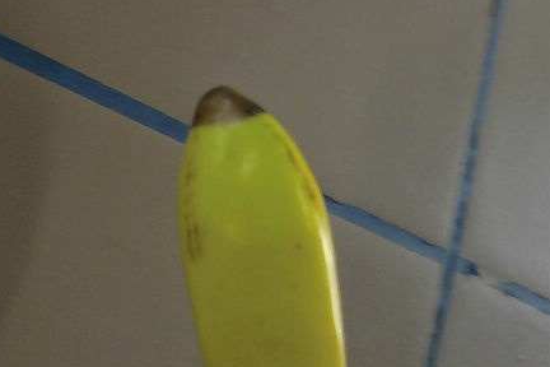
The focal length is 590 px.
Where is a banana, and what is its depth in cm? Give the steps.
Position in the image: (253, 222)
Opposite edges: (184, 265), (332, 247)
Size in pixels = √((332 − 184)² + (265 − 247)²) = 149 px
Physical size ≈ 3.4 cm
Depth = focal length × physical size / size in pixels = 590 × 3.4 / 149 = 13.5 cm
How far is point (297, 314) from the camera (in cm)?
12.9
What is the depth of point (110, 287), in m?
0.272
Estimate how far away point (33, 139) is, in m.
0.266
